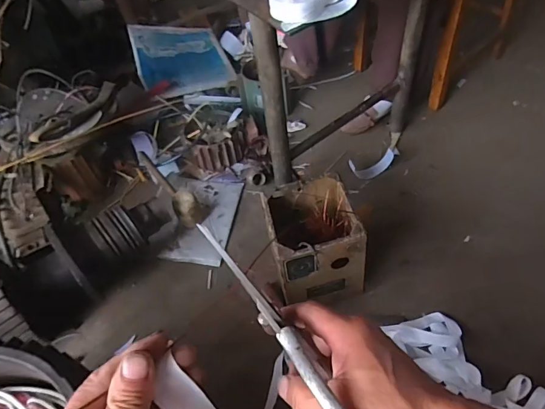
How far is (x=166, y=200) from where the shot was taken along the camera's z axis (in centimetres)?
120.4

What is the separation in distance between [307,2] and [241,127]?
0.735 meters

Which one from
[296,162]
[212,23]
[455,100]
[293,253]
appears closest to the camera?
[293,253]

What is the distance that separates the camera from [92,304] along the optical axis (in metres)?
1.028

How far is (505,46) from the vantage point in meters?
1.479

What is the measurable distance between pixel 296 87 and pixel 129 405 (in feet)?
4.516

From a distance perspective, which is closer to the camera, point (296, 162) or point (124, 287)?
point (124, 287)

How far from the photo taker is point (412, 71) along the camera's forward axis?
1.144 m

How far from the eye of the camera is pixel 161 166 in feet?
4.166

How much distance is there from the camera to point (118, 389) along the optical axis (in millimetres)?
254

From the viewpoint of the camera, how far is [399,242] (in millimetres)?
1087

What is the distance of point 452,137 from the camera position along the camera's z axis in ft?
4.638

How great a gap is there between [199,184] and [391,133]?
2.087 ft

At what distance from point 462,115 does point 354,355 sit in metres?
1.378

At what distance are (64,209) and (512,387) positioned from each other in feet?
3.997

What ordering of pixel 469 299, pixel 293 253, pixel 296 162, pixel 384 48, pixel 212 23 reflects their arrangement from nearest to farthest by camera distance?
pixel 293 253 → pixel 469 299 → pixel 384 48 → pixel 296 162 → pixel 212 23

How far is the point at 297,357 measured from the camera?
271 mm

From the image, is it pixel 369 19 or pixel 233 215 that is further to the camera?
pixel 369 19

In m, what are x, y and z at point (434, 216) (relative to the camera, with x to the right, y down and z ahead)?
(0.438, 0.033, 1.099)

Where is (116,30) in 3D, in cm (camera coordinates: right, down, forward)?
(-64.6, -72.3, 172.7)

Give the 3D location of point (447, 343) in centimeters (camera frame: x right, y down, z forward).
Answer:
(37.8, 30.0, 87.8)

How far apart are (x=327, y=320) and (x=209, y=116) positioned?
1137 mm

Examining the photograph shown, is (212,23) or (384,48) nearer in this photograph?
(384,48)
